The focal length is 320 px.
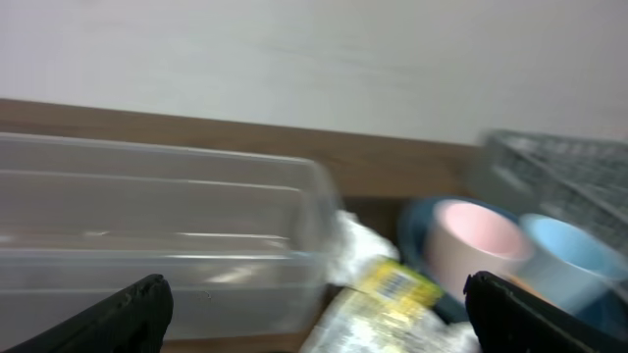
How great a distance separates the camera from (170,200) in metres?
0.304

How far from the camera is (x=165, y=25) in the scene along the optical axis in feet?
1.611

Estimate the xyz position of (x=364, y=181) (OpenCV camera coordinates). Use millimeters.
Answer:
(75, 7, 498)

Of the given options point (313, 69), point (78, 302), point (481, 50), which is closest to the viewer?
point (78, 302)

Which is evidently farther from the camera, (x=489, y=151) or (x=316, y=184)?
(x=489, y=151)

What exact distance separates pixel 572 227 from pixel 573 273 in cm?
7.1

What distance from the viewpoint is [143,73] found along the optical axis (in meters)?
0.519

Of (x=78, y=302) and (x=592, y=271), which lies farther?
(x=592, y=271)

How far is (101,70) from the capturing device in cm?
50.5

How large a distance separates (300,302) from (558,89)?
0.769 metres

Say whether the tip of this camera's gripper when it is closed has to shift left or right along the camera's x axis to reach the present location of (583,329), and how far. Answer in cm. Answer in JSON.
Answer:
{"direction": "right", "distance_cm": 5.4}

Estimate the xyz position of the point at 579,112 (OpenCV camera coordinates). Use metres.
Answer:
(0.617, -0.153, 0.740)

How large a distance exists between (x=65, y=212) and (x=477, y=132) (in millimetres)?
740

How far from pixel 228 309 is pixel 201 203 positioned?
121 millimetres

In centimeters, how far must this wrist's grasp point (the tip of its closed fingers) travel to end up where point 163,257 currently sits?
12.4

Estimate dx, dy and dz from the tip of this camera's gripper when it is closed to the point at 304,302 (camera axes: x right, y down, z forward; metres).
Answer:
(-0.008, 0.061, 0.145)

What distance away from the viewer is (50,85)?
50.3 centimetres

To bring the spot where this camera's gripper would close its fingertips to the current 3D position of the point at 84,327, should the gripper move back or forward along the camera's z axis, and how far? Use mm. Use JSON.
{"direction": "back", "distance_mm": 32}

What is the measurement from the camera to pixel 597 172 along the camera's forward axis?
60.1cm

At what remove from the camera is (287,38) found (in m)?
0.535

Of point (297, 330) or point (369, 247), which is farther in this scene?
point (369, 247)

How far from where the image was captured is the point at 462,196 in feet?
1.702

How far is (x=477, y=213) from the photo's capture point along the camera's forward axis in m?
0.315

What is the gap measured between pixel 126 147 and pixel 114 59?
0.323 m

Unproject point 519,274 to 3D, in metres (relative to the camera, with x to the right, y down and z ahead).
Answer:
(0.192, 0.092, 0.299)

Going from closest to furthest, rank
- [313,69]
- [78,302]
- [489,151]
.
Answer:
[78,302] < [489,151] < [313,69]

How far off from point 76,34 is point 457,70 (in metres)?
0.659
